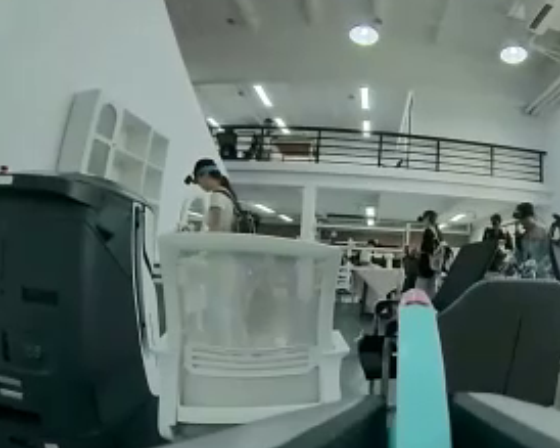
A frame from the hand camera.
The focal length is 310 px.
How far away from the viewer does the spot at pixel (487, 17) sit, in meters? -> 3.814 m
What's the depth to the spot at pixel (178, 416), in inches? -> 29.1 in
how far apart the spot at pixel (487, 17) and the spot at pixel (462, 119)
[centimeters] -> 196.5 cm
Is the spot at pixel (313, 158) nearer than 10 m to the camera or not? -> Yes
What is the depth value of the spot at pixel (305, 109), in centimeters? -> 737.6 cm
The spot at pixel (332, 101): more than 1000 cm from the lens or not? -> No
